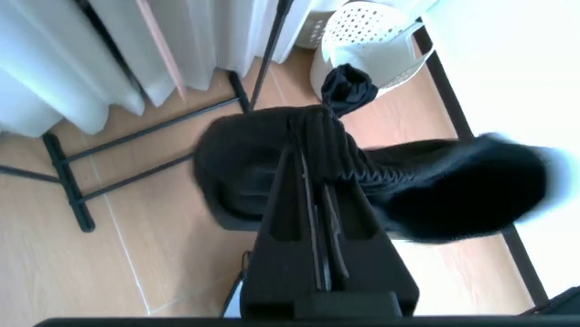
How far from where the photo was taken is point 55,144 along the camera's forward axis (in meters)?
1.155

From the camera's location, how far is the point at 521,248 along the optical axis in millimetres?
1536

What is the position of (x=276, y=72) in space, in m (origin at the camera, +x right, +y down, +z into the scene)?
(-0.065, -0.431, 1.425)

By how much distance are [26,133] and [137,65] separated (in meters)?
0.570

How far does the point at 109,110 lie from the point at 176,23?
607 mm

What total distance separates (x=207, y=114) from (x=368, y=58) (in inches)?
32.39

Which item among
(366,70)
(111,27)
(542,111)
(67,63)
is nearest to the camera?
(111,27)

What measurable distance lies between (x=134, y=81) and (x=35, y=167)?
1.788ft

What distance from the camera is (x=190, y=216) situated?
1.236 meters

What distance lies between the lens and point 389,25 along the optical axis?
50.81 inches

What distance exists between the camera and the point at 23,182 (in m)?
1.122

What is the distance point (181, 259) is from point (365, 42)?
4.161 ft

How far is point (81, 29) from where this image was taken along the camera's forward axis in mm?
683

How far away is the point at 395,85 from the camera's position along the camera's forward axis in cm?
121.2

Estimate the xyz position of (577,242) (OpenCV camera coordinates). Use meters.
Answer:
(1.281, 0.351, 1.339)

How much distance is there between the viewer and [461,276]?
4.925ft

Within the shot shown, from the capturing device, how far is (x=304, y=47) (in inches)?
56.04

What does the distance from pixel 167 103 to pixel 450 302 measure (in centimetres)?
162.0

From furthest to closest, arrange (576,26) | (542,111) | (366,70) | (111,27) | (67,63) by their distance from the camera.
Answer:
1. (366,70)
2. (542,111)
3. (576,26)
4. (67,63)
5. (111,27)

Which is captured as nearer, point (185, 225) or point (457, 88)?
point (185, 225)

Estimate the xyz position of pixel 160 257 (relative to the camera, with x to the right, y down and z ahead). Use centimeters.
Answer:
(-51.7, 37.5, 118.7)

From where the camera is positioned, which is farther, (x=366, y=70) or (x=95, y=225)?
(x=366, y=70)
